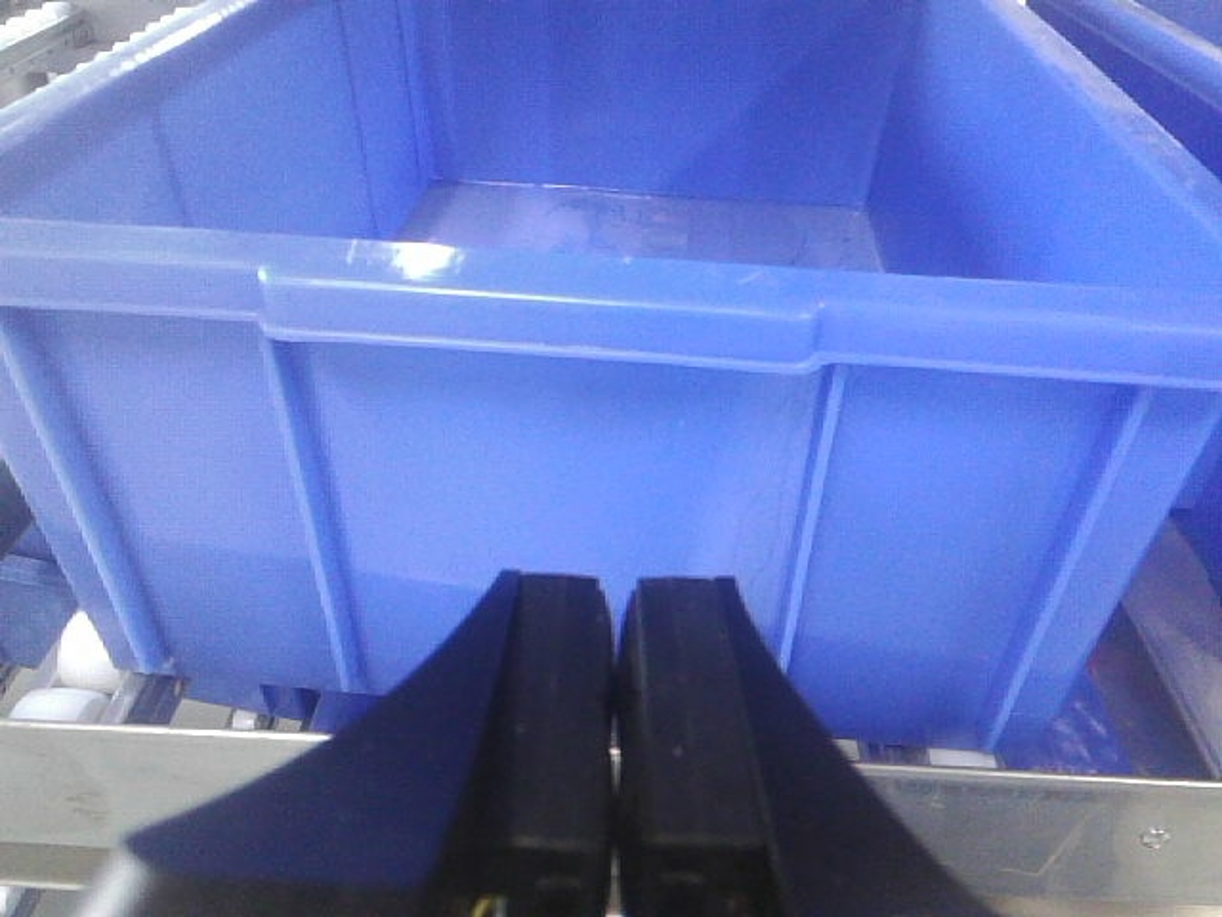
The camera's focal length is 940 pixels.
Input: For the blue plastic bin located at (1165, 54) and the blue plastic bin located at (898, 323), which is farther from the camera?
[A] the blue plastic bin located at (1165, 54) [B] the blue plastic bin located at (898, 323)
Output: [A]
